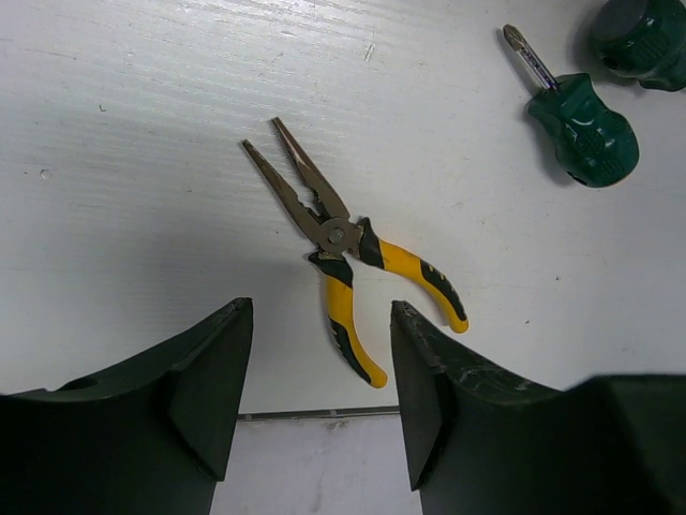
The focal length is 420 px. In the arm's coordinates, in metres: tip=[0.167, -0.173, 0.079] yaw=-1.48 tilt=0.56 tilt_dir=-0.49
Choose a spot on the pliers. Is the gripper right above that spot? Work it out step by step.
Pliers: at (329, 230)
Spot straight below the gripper: (281, 241)
Gap right in the image ≈ 0.021 m
Gap up in the image ≈ 0.008 m
Image right, in the arm's axes = (cos(yaw), sin(yaw)) = (cos(-1.48), sin(-1.48)) = (0.091, -0.996)
Image up, in the arm's axes = (-sin(yaw), cos(yaw)) = (0.996, 0.091)
Move = gap right * image right + gap up * image up = 0.021 * (0.091, -0.996) + 0.008 * (0.996, 0.091) = (0.010, -0.020) m
New position = tip + move = (0.167, -0.173) + (0.010, -0.020) = (0.177, -0.193) m
Length of the move = sqrt(0.010^2 + (-0.020)^2) = 0.022 m
Lined up (within 0.02 m)? 0.022 >= 0.02, so no
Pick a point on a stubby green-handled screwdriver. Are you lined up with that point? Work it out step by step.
Stubby green-handled screwdriver: at (594, 138)
Spot straight below the gripper: (281, 241)
Gap right in the image ≈ 0.149 m
Gap up in the image ≈ 0.048 m
Image right, in the arm's axes = (cos(yaw), sin(yaw)) = (cos(-1.48), sin(-1.48)) = (0.091, -0.996)
Image up, in the arm's axes = (-sin(yaw), cos(yaw)) = (0.996, 0.091)
Move = gap right * image right + gap up * image up = 0.149 * (0.091, -0.996) + 0.048 * (0.996, 0.091) = (0.061, -0.144) m
New position = tip + move = (0.167, -0.173) + (0.061, -0.144) = (0.228, -0.317) m
Length of the move = sqrt(0.061^2 + (-0.144)^2) = 0.156 m
Lined up (within 0.02 m)? 0.156 >= 0.02, so no
